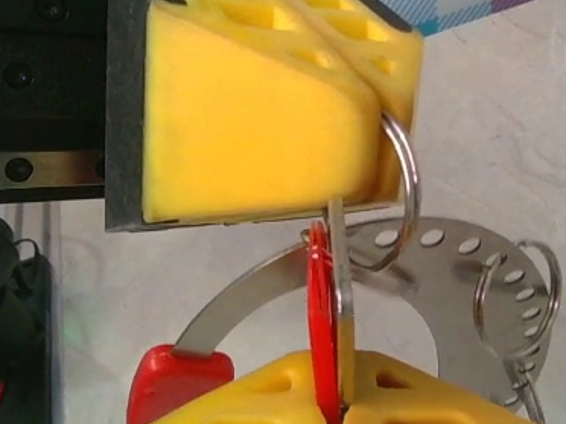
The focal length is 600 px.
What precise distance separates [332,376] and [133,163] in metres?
0.048

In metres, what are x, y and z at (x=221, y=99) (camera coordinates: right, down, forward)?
(-0.009, -0.016, 0.084)

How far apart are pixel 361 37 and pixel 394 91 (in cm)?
2.3

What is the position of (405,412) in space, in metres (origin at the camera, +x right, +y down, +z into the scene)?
(0.015, 0.024, 0.073)

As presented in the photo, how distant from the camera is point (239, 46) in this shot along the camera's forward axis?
8.2 cm

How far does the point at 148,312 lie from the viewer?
1.729 feet

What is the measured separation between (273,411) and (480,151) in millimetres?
547

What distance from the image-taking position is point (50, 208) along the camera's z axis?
65.6 centimetres

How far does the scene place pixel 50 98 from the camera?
0.135 meters

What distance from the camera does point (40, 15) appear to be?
12.7cm

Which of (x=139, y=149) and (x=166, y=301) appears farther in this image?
(x=166, y=301)

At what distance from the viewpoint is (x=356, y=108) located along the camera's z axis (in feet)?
0.256

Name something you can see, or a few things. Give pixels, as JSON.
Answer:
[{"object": "small wire ring", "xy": [408, 175]}, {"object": "keyring", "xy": [432, 254]}, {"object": "red sleeve", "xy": [178, 376]}]

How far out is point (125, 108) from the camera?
0.102 meters

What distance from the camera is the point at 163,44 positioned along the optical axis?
85 mm

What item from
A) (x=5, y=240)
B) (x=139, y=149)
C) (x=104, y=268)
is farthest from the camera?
(x=104, y=268)

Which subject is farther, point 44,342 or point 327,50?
point 44,342

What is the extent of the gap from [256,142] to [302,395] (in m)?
0.034
